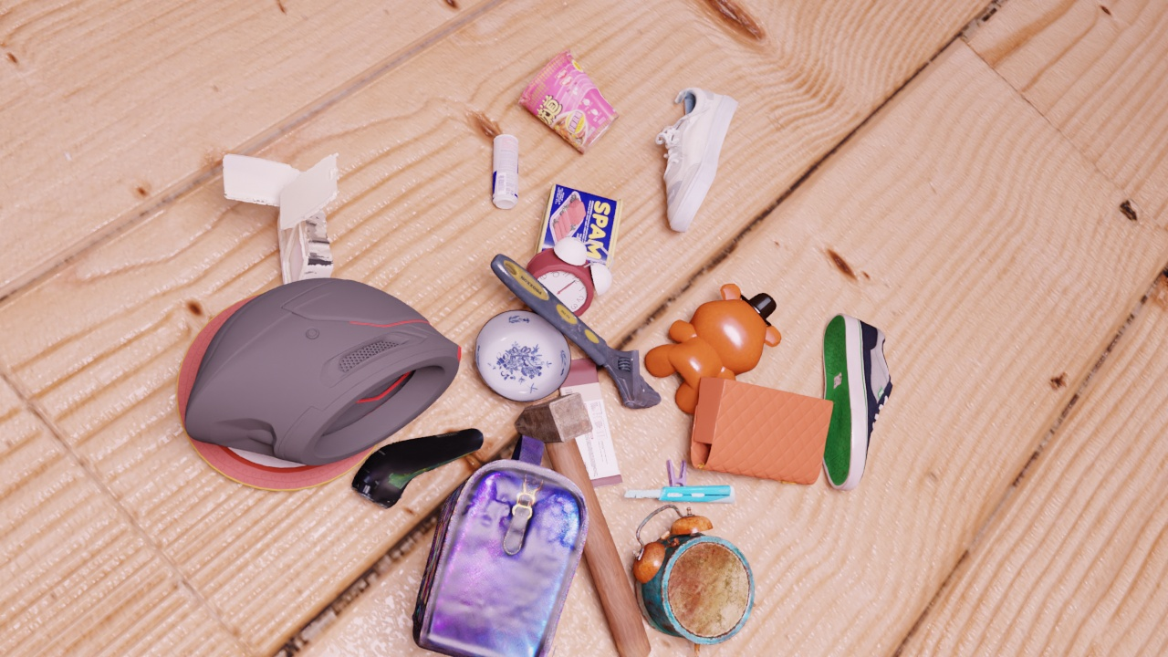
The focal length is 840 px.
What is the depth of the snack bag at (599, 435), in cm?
100.0
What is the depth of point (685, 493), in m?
0.976
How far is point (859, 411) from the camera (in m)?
1.025
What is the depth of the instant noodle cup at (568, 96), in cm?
110.9
